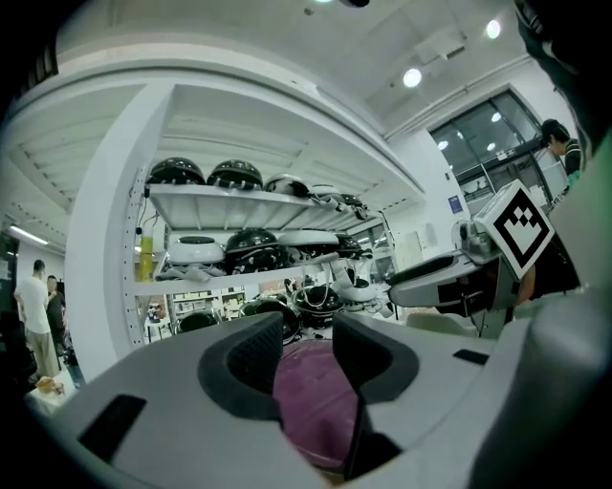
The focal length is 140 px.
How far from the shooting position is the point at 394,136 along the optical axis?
12.274ft

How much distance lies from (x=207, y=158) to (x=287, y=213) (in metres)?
1.355

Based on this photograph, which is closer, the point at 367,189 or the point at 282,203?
the point at 282,203

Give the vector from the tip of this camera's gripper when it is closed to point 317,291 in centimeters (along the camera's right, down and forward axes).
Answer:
(6.5, 28.7, 84.5)

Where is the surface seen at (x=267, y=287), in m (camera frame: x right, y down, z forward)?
(-1.310, 1.483, 4.547)

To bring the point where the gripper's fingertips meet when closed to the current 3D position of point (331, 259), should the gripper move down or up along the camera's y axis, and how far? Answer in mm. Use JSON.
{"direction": "down", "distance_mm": 49}

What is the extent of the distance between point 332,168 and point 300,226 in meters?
1.311

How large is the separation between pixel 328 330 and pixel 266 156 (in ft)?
6.445

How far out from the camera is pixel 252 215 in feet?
3.199

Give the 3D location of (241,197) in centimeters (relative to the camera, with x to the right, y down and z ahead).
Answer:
(-32.2, -22.0, 65.8)

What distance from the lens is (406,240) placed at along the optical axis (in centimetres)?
370.6

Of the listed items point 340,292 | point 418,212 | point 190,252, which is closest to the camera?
point 190,252

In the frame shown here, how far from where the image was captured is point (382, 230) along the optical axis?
5.096 m

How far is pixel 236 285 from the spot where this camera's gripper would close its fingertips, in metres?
0.551

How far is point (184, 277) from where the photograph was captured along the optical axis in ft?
1.457

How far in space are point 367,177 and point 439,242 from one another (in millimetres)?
2786

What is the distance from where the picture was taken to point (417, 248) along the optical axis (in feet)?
11.369

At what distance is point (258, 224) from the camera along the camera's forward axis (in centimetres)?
118.5

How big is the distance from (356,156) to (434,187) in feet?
11.443

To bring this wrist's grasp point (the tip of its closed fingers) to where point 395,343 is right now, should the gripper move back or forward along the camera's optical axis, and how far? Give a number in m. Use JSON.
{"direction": "back", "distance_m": 0.054}

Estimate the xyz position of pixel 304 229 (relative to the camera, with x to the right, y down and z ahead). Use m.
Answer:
(-0.029, -0.133, 1.561)

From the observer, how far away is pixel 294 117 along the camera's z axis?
0.983 metres

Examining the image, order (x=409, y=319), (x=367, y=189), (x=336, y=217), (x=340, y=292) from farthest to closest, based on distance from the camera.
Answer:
(x=367, y=189)
(x=336, y=217)
(x=340, y=292)
(x=409, y=319)

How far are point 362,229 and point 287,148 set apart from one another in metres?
4.721

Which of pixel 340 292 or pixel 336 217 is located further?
pixel 336 217

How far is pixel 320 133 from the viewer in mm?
1185

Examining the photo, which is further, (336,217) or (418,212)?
(418,212)
